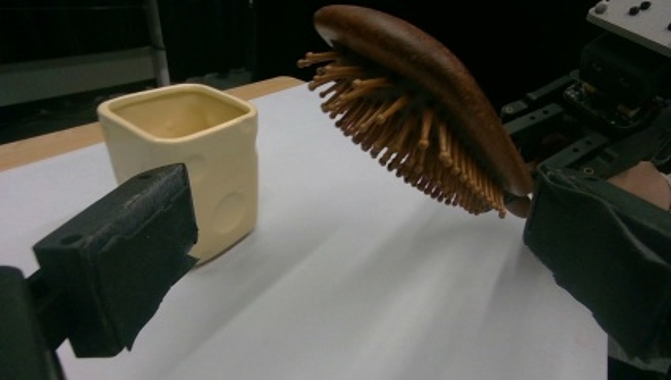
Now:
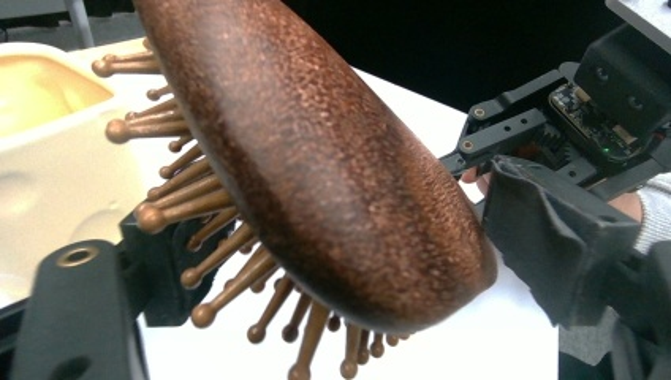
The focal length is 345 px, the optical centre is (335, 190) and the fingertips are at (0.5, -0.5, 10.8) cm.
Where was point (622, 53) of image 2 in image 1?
[607, 49]
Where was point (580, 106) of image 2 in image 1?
[588, 96]
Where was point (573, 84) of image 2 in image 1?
[581, 82]
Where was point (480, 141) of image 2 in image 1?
[513, 127]
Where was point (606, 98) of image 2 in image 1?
[604, 84]
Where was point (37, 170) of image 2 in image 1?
[207, 154]
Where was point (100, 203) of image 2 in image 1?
[233, 186]
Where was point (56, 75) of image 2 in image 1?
[203, 104]
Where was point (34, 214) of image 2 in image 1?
[203, 183]
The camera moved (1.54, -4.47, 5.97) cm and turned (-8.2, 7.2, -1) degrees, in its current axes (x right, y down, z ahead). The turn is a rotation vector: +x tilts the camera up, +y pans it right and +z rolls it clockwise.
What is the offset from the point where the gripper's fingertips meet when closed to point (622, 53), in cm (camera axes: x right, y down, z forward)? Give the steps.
In image 1: (607, 49)
Lens distortion: small
Without the rotation = (607, 49) rotated by (8.2, -7.2, 1) degrees = (561, 8)
Parallax in x = 561 - 622 = -61 px
Pixels from centre = 561 - 335 = 226 px
Depth = (focal length * move right - pixels from centre * move ahead) / parallax = (345 * 1.54 - 226 * 5.97) / (-61) = (531.3 - 1349.22) / (-61) = -817.92 / (-61) = 13.4 cm
Right of the camera ≈ 11.3 cm
Down from the camera ≈ -5.4 cm
Offset = (right, down, depth) - fingertips = (11.3, -5.4, 13.4) - (0.5, -0.5, 10.8) = (10.8, -4.9, 2.6) cm
Between the fingers? no
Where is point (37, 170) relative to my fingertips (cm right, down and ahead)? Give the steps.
In image 1: (207, 154)
Lens distortion: small
Without the rotation = (207, 154) rotated by (8.2, -7.2, 1) degrees = (152, 96)
Parallax in x = 152 - 37 = 115 px
Pixels from centre = 152 - 335 = -183 px
Depth = (focal length * move right - pixels from centre * move ahead) / parallax = (345 * 1.54 - (-183) * 5.97) / 115 = (531.3 - (-1092.51)) / 115 = 1623.81 / 115 = 14.1 cm
Right of the camera ≈ -12.4 cm
Down from the camera ≈ -0.8 cm
Offset = (right, down, depth) - fingertips = (-12.4, -0.8, 14.1) - (0.5, -0.5, 10.8) = (-12.9, -0.3, 3.3) cm
Between the fingers? no
